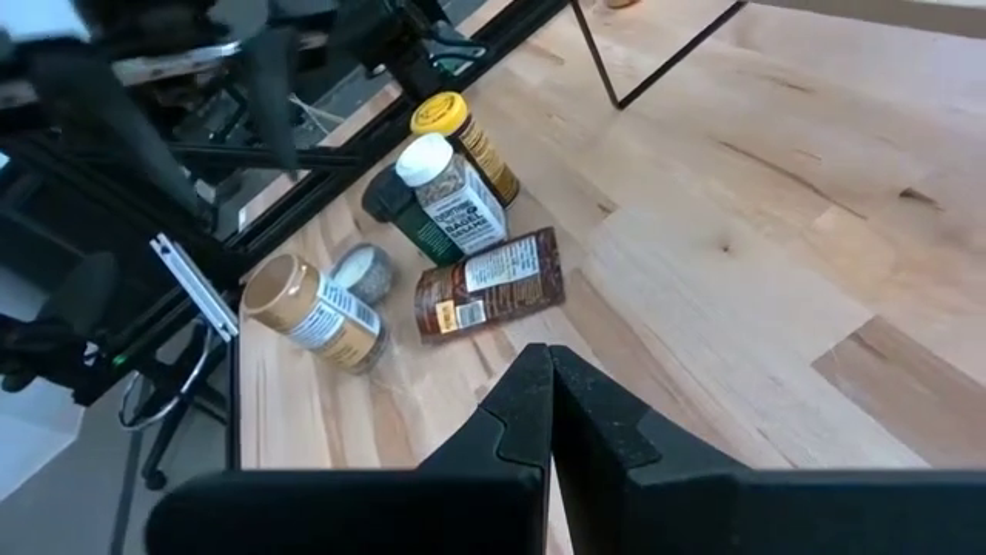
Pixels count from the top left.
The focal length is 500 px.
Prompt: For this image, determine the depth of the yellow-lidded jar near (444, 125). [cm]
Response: 39.0 cm

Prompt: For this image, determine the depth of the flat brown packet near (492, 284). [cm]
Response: 40.2 cm

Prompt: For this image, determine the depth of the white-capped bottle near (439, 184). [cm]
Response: 37.7 cm

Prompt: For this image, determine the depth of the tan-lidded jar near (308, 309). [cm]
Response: 37.8 cm

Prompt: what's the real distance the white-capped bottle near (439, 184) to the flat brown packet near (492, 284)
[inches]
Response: 3.5 in

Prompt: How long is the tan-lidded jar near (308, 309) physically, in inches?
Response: 4.9 in

